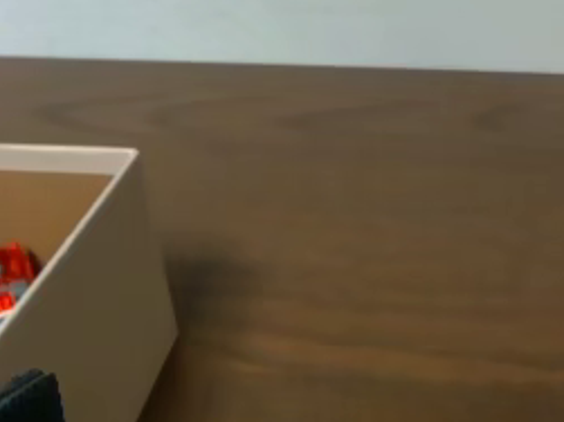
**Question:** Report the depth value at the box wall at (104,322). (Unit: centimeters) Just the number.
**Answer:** 28.1

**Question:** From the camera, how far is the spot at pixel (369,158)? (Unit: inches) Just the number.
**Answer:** 19.1

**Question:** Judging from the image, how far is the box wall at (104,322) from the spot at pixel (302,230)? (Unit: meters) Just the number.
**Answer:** 0.164

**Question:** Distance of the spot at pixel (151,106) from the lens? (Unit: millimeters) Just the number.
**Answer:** 577

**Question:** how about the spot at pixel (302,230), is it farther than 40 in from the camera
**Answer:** No

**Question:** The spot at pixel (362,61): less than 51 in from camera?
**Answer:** Yes

